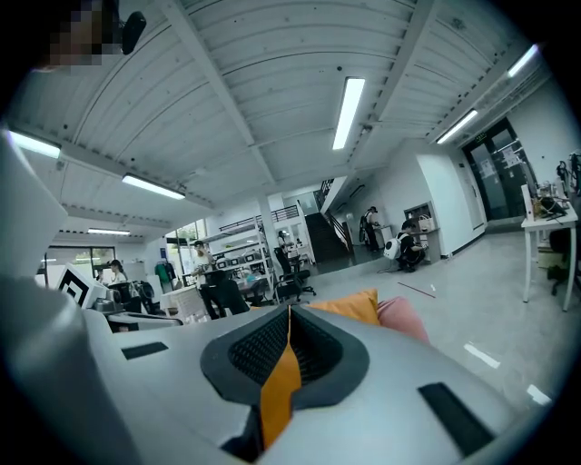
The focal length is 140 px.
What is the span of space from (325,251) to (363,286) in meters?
2.913

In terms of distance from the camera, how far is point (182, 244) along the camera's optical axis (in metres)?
5.591

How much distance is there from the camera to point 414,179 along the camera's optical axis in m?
2.408

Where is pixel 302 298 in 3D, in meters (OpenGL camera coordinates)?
(0.223, -1.327, -2.744)

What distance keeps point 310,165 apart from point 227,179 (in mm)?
1897

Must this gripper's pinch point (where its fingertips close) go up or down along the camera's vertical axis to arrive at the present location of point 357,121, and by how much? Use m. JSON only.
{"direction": "up", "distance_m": 1.947}

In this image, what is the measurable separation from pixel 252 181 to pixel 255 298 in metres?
2.497

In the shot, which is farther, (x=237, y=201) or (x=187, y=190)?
(x=237, y=201)

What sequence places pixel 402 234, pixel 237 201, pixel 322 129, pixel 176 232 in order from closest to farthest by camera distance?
pixel 322 129 → pixel 402 234 → pixel 237 201 → pixel 176 232

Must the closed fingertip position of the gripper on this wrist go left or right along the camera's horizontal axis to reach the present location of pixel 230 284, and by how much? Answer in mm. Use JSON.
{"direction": "left", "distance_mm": 689}

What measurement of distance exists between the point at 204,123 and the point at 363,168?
3.615 meters

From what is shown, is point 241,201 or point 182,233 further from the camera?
point 182,233

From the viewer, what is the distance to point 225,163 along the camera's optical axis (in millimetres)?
2154

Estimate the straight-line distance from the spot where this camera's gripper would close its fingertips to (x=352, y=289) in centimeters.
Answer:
287.4

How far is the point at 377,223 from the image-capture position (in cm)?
398.0

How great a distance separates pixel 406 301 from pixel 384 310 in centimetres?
8.0

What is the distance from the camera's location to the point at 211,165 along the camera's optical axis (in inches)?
81.52

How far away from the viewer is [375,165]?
126.14 inches

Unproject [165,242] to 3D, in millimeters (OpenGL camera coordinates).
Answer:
(-5373, -310, -4598)

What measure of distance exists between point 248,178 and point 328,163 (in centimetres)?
190.4

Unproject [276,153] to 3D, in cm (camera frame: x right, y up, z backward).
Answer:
(-29.1, 150.8, -229.9)

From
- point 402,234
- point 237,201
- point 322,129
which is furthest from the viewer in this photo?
point 237,201

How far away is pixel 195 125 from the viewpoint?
1.230 m

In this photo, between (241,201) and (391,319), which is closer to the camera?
(391,319)

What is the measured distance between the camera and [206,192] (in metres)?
2.892

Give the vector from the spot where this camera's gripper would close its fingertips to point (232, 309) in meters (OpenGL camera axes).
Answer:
(-0.729, -0.860, -1.398)

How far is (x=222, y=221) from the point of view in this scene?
589.1 centimetres
